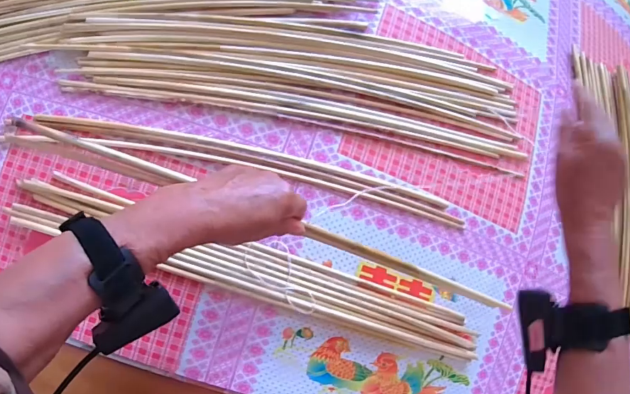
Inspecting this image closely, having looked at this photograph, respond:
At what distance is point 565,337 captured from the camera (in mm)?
305

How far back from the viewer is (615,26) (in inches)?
29.46

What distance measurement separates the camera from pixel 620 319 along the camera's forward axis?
27.9cm

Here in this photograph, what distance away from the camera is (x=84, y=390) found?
1.428ft

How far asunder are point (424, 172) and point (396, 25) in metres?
0.211

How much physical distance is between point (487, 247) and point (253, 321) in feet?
1.091

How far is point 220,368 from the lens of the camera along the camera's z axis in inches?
18.26

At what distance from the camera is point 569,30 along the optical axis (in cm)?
69.3

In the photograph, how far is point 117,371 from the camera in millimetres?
439

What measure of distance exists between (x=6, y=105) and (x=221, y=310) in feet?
1.241

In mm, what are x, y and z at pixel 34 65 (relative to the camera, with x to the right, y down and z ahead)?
(-346, -186, 458)

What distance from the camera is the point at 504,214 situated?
22.99 inches

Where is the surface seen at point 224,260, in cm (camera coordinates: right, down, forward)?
(-9.9, 6.9, 47.2)

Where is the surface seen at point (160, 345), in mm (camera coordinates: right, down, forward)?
(-175, 164, 451)

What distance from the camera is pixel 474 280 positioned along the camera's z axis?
558mm

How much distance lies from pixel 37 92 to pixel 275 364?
45.0 cm

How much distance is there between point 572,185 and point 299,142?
1.021 feet
